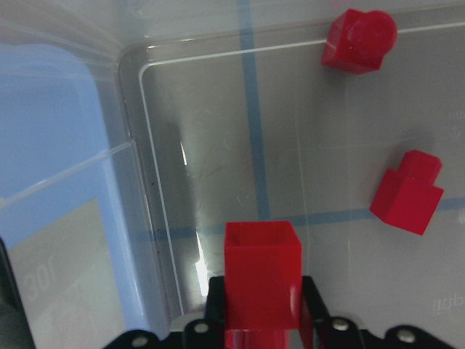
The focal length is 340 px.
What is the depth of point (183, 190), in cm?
27.1
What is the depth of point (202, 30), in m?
0.240
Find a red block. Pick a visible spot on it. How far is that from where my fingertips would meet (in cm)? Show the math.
Where the fingertips would meet: pixel (260, 296), depth ≈ 16.0 cm
Red block: pixel (407, 198), depth ≈ 23.5 cm
Forward = object depth - fingertip depth = 23.5 - 16.0 = 7.5 cm
Right of the fingertips ≈ 10.9 cm
Down from the fingertips ≈ -4.2 cm
Straight-line distance = √(forward² + right² + down²) = √(7.5² + 10.9² + (-4.2)²) = 13.9 cm
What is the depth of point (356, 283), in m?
0.289
